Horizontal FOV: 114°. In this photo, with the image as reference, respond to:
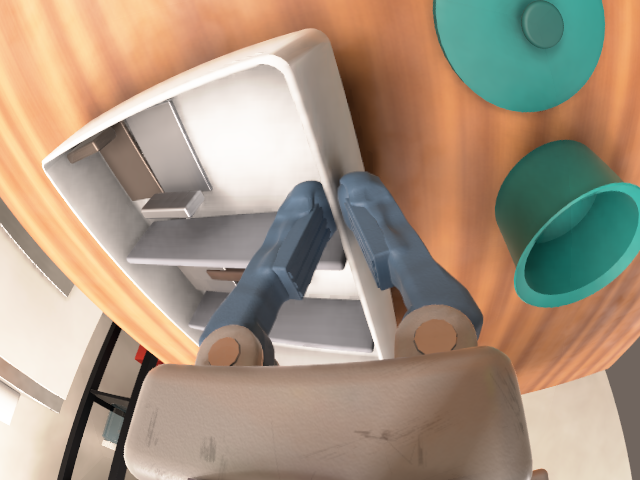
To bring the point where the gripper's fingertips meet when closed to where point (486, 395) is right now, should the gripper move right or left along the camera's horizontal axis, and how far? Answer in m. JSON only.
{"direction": "right", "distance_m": 0.017}

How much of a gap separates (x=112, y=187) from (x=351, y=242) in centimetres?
18.2

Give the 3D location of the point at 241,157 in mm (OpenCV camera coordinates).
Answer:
(-42, -44, 165)

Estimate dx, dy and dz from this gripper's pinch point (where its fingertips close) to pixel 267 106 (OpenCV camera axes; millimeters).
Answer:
(-31, -46, 17)

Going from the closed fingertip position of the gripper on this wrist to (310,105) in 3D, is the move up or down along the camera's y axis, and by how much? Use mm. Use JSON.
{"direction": "up", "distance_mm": 25}

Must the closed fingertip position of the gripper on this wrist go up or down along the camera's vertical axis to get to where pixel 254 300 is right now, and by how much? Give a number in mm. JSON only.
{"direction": "down", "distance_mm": 33}

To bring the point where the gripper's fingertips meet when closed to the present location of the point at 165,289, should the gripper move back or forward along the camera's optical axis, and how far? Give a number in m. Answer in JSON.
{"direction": "forward", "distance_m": 0.124}

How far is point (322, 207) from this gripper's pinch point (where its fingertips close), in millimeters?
13

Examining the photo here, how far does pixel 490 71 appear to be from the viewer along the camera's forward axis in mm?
137

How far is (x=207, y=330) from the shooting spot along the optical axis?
8.3 centimetres

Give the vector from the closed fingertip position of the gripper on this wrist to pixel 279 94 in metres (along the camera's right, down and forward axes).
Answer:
(-0.025, -0.050, 0.011)

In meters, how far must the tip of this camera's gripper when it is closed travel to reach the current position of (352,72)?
0.081

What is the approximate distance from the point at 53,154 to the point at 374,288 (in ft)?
0.646

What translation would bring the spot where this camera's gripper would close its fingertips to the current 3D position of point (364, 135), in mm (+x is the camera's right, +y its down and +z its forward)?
(19, -46, 58)

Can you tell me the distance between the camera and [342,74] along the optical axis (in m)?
0.155

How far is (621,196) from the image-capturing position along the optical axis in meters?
0.148

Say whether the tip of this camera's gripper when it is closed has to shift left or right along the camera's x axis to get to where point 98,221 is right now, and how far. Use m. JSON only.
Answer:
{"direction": "left", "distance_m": 0.162}

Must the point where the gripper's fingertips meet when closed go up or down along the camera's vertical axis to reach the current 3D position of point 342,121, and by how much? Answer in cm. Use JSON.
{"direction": "up", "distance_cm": 3.1}

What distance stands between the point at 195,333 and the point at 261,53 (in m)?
0.261

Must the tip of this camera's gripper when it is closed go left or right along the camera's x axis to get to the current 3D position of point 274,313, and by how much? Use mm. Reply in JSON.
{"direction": "left", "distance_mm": 21}
